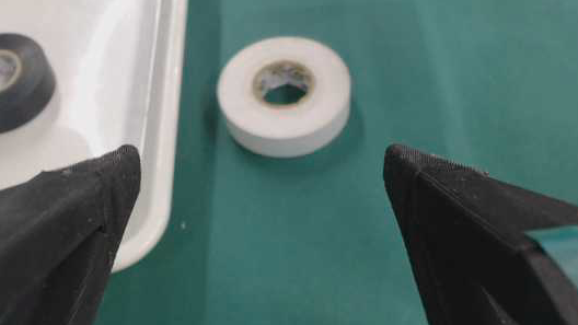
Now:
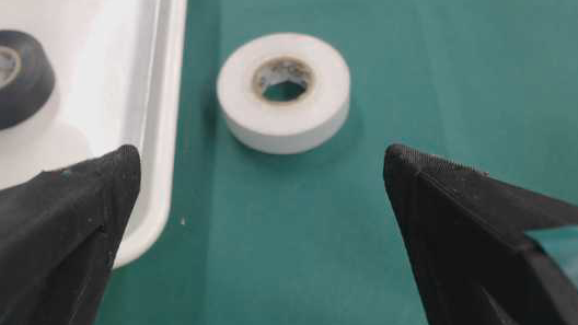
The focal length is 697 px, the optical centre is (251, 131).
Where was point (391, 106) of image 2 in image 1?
[391, 109]
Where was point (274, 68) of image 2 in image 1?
[274, 71]
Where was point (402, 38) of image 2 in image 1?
[402, 41]
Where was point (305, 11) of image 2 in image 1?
[306, 14]
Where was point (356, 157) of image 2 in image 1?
[356, 159]
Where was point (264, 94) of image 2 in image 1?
[264, 97]
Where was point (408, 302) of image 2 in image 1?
[409, 304]
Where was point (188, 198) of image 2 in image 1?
[189, 201]
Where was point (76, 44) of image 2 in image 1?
[76, 47]
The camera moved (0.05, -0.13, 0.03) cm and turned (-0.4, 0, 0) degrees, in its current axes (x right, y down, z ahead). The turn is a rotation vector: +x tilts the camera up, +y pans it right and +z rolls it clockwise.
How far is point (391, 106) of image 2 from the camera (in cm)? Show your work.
Match in image 1: (391, 109)
Lens distortion: small
Corrected for the turn = (391, 109) rotated by (0.4, 0, 0) degrees = (391, 104)
Parallax in y = 104 - 106 = -2 px, too small to triangulate
Depth by eye ≈ 40.3 cm
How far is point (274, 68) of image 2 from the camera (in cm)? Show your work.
Match in image 1: (274, 71)
Lens distortion: small
Corrected for the turn = (274, 71) rotated by (0.4, 0, 0) degrees = (274, 66)
Parallax in y = 66 - 68 = -2 px, too small to triangulate
Depth by eye ≈ 41.0 cm
